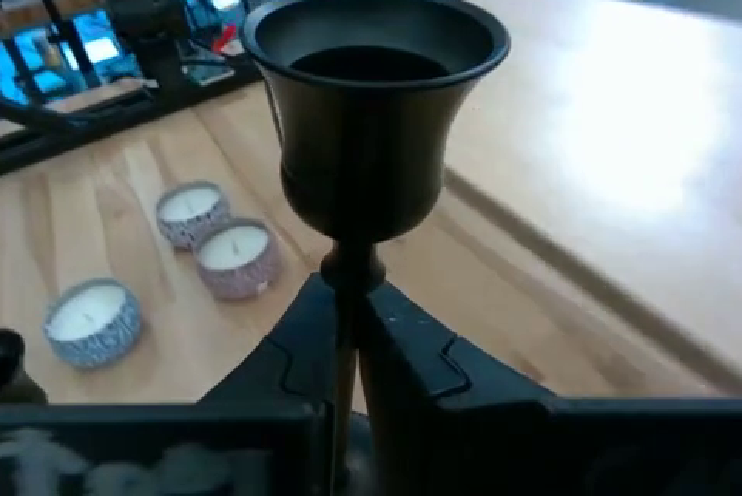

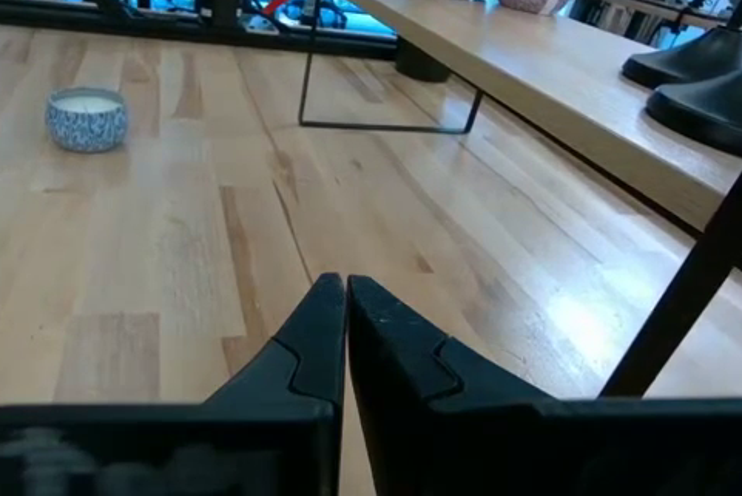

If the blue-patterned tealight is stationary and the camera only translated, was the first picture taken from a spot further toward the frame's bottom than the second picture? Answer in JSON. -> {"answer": "no"}
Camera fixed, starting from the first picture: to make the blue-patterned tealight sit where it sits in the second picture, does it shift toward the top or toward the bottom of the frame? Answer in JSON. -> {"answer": "toward the top"}
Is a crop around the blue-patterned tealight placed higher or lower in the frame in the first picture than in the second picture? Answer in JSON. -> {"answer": "lower"}
